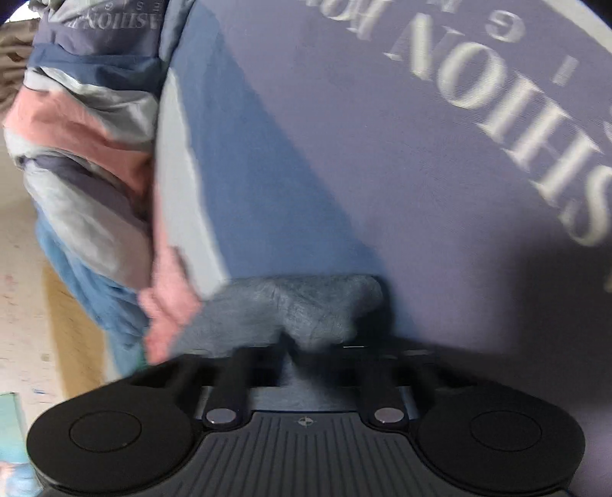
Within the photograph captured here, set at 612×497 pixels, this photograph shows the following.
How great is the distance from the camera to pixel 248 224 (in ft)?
0.777

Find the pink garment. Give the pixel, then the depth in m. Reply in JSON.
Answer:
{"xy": [168, 309], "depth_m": 0.366}

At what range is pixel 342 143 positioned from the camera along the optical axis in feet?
0.493

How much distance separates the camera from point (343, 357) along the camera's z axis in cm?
9.3

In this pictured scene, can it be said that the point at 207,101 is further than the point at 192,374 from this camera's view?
Yes

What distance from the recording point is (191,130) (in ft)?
1.049

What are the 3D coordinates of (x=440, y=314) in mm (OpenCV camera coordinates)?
(62, 23, 123)

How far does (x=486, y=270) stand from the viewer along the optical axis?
0.104m

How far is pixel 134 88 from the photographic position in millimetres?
357

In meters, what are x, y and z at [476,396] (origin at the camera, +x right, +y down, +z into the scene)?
(0.042, 0.033, 0.058)

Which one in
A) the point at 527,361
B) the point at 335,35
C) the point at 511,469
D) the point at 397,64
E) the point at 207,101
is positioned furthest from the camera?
the point at 207,101

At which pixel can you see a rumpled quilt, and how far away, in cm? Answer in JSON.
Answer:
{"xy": [88, 153], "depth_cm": 34.0}

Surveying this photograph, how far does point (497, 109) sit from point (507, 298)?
0.081 meters

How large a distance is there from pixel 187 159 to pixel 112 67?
0.838ft

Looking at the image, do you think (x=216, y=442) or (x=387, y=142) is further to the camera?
(x=387, y=142)

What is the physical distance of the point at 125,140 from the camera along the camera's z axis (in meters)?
0.385

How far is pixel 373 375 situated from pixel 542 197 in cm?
9.4

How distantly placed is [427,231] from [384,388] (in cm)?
8.1

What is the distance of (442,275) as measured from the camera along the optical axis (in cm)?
12.0

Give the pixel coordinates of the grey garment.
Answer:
(306, 305)
